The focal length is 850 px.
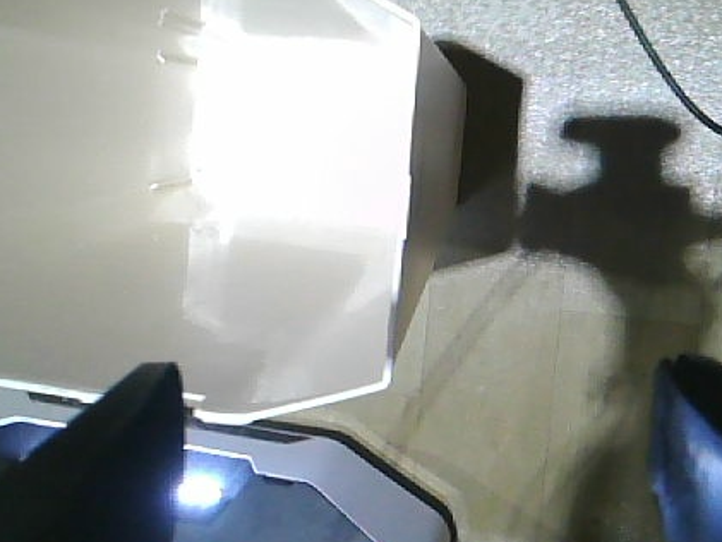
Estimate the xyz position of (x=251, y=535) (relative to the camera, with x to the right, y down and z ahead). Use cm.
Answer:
(-9.0, 22.1, 74.5)

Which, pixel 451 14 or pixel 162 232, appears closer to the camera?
pixel 162 232

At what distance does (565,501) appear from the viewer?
86.3 cm

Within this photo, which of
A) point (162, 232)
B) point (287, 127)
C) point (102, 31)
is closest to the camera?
point (102, 31)

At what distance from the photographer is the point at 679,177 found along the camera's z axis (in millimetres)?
779

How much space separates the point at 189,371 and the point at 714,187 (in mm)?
570

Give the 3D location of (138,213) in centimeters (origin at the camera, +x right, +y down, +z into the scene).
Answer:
(-16.9, -4.5, 66.6)

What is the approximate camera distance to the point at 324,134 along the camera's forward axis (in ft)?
2.528

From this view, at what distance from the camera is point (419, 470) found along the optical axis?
0.880 m

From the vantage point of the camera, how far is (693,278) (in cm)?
79.5

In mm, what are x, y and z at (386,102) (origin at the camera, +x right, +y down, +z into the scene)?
(23, -150, 751)

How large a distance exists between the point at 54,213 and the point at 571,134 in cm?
46.3

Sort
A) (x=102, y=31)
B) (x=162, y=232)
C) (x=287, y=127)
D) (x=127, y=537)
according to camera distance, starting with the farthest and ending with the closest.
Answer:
(x=287, y=127) → (x=162, y=232) → (x=102, y=31) → (x=127, y=537)

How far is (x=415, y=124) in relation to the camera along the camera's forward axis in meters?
0.345

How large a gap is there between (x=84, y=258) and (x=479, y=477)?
19.21 inches

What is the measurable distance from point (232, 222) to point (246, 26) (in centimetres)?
19.7

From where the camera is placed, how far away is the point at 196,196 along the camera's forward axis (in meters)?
0.781

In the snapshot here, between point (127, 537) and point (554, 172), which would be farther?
point (554, 172)

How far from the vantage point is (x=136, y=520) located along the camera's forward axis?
10.3 centimetres

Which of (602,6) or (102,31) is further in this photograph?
(602,6)

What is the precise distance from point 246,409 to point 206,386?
2.8 centimetres

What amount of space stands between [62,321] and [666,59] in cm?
57.7

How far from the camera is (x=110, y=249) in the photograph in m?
0.583
